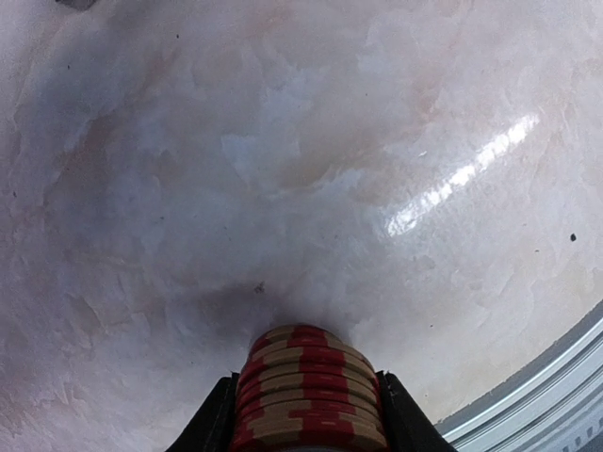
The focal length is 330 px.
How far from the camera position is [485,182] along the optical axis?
9.8 cm

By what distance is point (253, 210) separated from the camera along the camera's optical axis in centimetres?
10.4

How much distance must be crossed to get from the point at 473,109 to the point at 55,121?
14.6 centimetres

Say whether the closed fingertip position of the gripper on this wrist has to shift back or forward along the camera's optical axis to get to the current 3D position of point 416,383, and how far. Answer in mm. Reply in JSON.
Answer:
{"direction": "forward", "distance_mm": 29}

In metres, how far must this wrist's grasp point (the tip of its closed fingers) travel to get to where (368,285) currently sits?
0.041

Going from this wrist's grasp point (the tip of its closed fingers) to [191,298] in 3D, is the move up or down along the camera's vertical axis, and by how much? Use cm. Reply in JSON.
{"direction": "up", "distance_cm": 2.5}

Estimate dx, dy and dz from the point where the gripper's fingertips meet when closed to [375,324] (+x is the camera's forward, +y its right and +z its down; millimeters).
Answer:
(20, 25, -16)

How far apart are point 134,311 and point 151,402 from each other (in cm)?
5.3

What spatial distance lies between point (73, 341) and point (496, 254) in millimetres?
183

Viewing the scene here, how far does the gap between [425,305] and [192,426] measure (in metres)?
0.086

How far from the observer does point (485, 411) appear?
0.423ft

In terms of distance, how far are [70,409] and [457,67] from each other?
9.75 inches

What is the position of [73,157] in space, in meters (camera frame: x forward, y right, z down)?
(0.100, -0.083, -0.025)

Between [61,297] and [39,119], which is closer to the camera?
[39,119]

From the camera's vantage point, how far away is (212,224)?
10.5cm

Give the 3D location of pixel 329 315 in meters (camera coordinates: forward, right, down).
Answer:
(0.114, 0.009, 0.031)

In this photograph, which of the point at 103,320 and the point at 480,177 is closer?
the point at 480,177

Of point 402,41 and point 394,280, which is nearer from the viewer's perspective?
point 402,41

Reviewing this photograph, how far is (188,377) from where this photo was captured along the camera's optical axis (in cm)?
12.5

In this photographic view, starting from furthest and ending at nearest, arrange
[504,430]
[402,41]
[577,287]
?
[504,430]
[577,287]
[402,41]

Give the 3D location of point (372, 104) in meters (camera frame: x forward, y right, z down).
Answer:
(0.093, 0.021, -0.036)

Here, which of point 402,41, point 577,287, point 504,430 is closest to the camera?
point 402,41

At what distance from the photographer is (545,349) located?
0.119m

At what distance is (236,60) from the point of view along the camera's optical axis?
9.0 cm

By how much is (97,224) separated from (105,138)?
0.104ft

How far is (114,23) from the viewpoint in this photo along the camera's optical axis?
86 millimetres

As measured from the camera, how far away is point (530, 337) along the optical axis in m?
0.116
